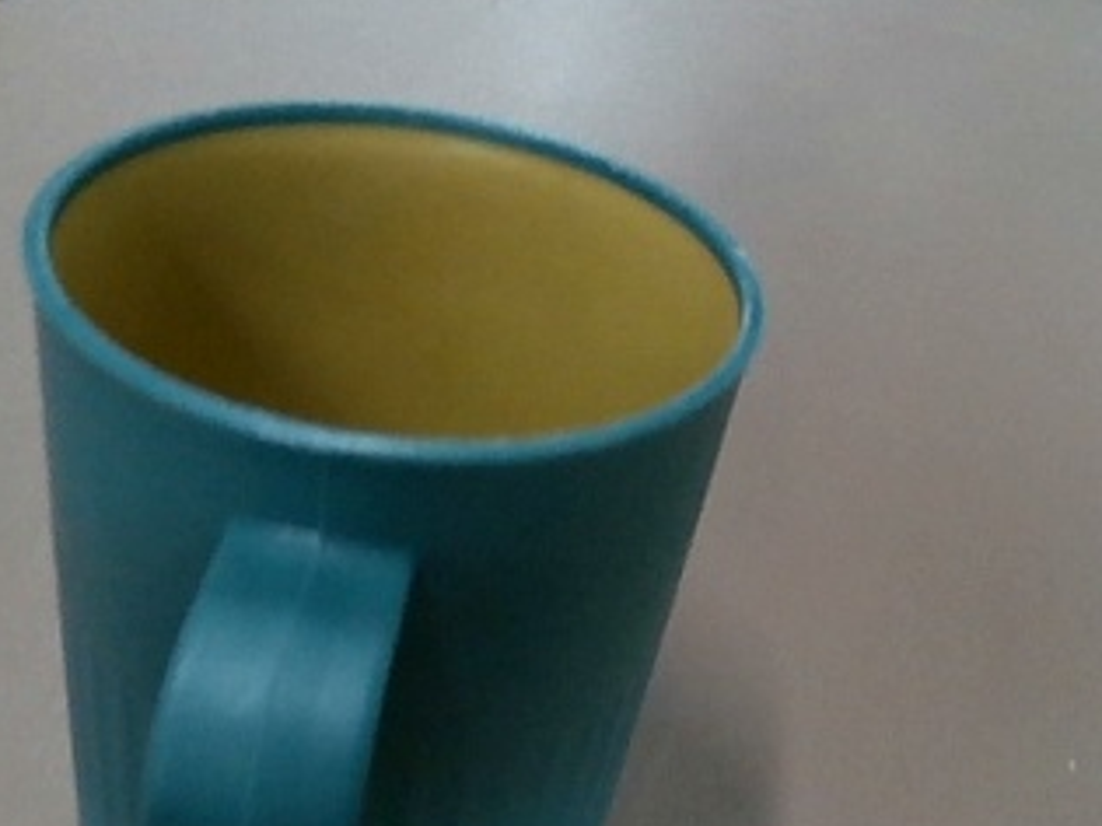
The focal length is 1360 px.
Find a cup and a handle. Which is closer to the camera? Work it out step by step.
Cup: at (393, 369), depth ≈ 19.7 cm
Handle: at (260, 740), depth ≈ 10.9 cm
Depths: 10.9 < 19.7
Answer: handle
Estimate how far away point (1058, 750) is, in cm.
23.5
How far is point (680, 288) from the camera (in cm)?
17.0
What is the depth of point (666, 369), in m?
0.17
